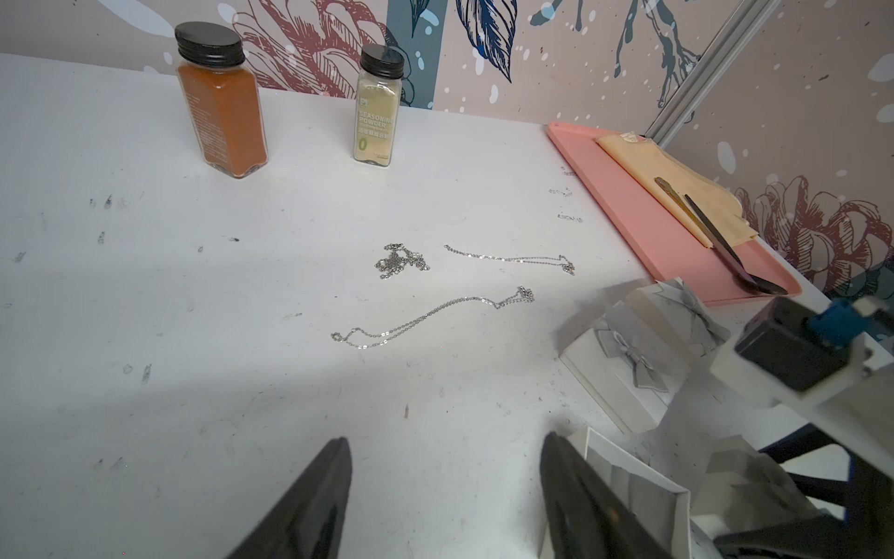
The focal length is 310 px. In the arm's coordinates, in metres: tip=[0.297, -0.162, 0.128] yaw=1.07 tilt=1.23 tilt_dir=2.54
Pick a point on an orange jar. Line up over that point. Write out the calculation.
Orange jar: at (219, 84)
Where the gripper would land: (388, 512)
Gap right in the picture ≈ -0.174 m
Gap up in the picture ≈ 0.237 m
Picture right, in the arm's axes = (cos(yaw), sin(yaw)) = (cos(1.07), sin(1.07)) = (0.480, 0.877)
Picture up, in the arm's axes = (-sin(yaw), cos(yaw)) = (-0.877, 0.480)
Move = gap right × picture right + gap up × picture up = -0.174 × (0.480, 0.877) + 0.237 × (-0.877, 0.480) = (-0.291, -0.039) m
Target = tip + move = (0.297, -0.162) + (-0.291, -0.039) = (0.006, -0.201) m
Distance to move = √((-0.291)² + (-0.039)²) = 0.294 m
Already lined up (within 0.02 m)? 0.294 ≥ 0.02, so no
